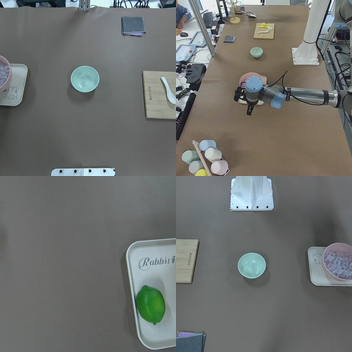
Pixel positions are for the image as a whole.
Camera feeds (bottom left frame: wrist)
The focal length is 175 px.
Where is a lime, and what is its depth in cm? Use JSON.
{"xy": [150, 304], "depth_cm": 31.8}
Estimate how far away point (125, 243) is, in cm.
37.8
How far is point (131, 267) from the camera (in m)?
0.370
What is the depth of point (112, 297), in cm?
35.7
